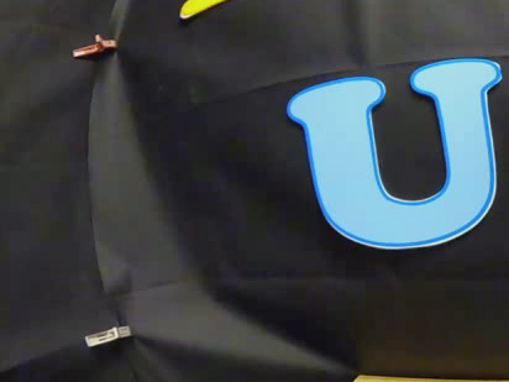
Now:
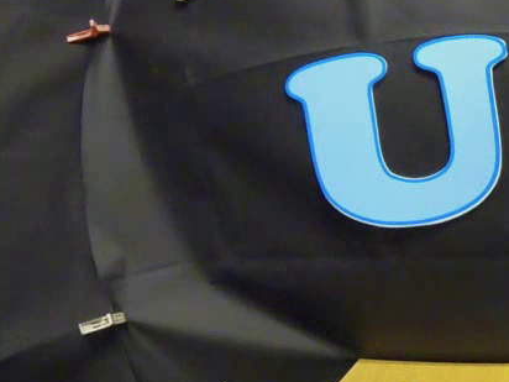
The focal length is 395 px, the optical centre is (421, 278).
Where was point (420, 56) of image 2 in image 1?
[417, 80]
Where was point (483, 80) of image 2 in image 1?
[478, 104]
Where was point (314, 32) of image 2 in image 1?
[314, 55]
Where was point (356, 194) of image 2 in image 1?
[355, 216]
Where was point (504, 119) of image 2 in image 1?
[499, 142]
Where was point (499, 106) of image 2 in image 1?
[494, 130]
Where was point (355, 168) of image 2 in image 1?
[354, 191]
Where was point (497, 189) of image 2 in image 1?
[491, 211]
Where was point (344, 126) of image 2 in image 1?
[343, 149]
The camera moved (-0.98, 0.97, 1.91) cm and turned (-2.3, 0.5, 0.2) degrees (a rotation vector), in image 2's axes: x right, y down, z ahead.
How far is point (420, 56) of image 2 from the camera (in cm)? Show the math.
In image 1: (417, 80)
Lens distortion: too large to triangulate
Depth by eye ~ 49.5 cm
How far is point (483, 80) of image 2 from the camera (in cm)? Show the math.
In image 1: (478, 104)
Lens distortion: too large to triangulate
Depth by eye ~ 49.6 cm
